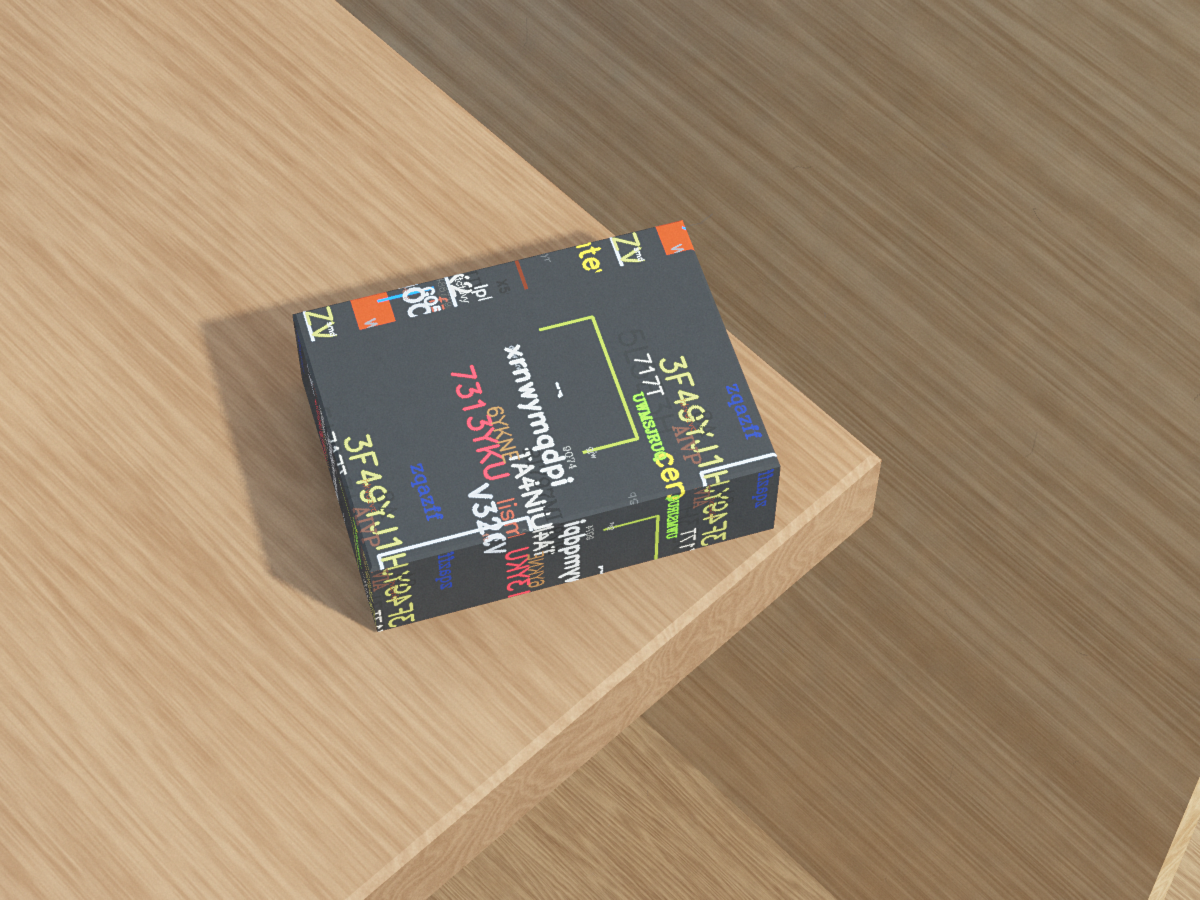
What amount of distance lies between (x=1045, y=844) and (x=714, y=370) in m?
0.760

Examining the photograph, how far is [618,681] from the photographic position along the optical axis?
2.083 ft

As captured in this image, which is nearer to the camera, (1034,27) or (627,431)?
(627,431)

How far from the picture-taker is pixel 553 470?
2.064 ft

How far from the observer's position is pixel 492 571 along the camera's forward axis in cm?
63.1

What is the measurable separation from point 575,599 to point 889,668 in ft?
2.417

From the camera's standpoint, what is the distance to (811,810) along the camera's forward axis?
5.093 feet

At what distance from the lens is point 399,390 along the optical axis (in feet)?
2.101

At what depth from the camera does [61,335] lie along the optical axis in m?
0.683

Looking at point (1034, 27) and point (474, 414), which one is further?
point (1034, 27)

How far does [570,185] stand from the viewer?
1306 millimetres

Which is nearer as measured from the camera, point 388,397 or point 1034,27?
point 388,397

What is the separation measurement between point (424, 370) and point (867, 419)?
1.975 ft

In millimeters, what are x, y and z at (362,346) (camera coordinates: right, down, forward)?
(-55, -24, 647)

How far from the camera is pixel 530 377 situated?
642 mm

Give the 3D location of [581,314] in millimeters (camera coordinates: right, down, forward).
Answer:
(-4, -31, 652)

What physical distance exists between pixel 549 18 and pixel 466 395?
608 mm
